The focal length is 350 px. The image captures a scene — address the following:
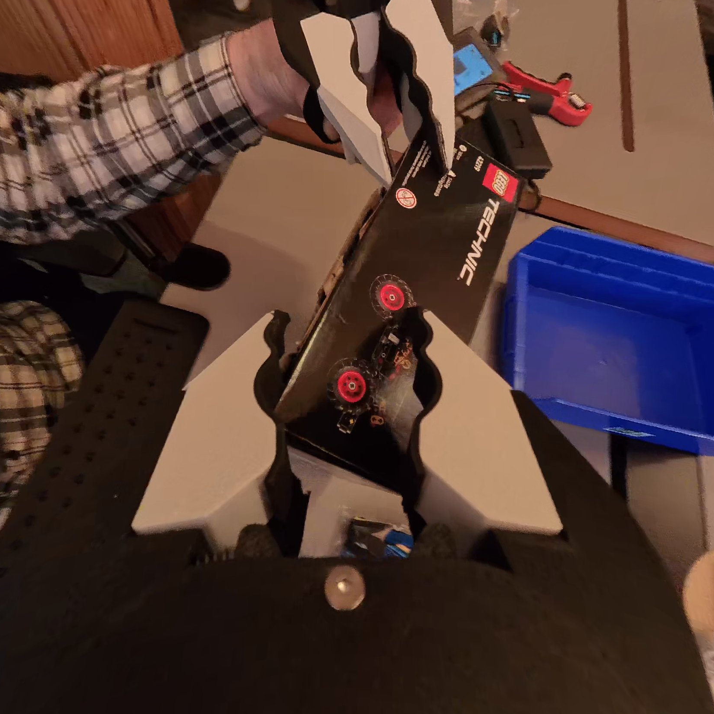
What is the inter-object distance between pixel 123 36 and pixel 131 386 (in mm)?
427

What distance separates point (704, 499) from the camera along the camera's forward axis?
428 millimetres

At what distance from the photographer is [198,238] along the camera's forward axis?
1.484ft

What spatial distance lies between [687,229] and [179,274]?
729mm

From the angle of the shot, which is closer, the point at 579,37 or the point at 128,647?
the point at 128,647

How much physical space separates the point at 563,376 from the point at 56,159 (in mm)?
570

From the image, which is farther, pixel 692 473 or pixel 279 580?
pixel 692 473

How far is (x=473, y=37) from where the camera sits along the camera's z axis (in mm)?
557

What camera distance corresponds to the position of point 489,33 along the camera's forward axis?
0.576m

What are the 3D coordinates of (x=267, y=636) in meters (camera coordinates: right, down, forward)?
(-0.012, 0.036, 0.045)

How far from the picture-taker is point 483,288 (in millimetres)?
173

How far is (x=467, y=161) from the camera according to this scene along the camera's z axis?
0.187 m

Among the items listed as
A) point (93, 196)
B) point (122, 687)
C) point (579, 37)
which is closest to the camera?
point (122, 687)

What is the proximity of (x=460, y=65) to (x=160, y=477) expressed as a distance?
2.319 feet

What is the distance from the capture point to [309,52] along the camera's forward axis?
17.8 centimetres

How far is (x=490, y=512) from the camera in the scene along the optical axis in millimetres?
65

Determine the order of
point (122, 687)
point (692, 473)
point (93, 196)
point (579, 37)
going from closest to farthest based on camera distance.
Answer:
point (122, 687) → point (93, 196) → point (692, 473) → point (579, 37)

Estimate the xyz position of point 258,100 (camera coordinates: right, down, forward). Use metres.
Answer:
(-0.077, -0.201, 0.264)

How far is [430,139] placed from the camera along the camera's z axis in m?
0.180

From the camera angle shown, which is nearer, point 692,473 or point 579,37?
point 692,473

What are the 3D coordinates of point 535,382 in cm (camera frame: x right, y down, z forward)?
(22.7, 3.1, 44.6)

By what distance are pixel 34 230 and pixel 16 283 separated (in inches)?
12.29

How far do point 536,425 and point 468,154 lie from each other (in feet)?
0.544
